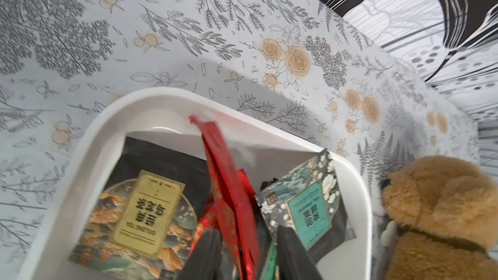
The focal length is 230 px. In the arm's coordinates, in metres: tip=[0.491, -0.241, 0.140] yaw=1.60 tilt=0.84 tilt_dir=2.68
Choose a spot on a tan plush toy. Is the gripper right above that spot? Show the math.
Tan plush toy: pixel (441, 220)
Where the gripper would land: (245, 237)
Offset right in the picture ≈ 0.287 m
Offset up in the picture ≈ -0.027 m, ignoring height (the point only appears above the landing spot because of the viewpoint)
Picture right, in the arm's axes = (cos(yaw), sin(yaw)) = (cos(1.60), sin(1.60)) = (-0.029, 1.000)
Picture up, in the arm's axes = (-sin(yaw), cos(yaw)) = (-1.000, -0.029)
Move = offset right × picture right + offset up × picture up = 0.287 × (-0.029, 1.000) + (-0.027) × (-1.000, -0.029) = (0.019, 0.288) m
Target = tip + move = (0.491, -0.241) + (0.019, 0.288) = (0.510, 0.047) m
Length of the move = √(0.019² + 0.288²) = 0.289 m
Lined up (within 0.02 m)? 0.289 ≥ 0.02, so no
